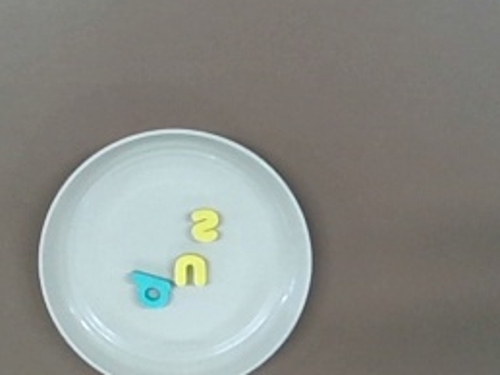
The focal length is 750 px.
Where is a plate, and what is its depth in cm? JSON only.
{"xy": [176, 242], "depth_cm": 56.0}
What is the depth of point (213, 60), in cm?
54.3
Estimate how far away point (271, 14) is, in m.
0.538
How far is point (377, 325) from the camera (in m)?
0.578
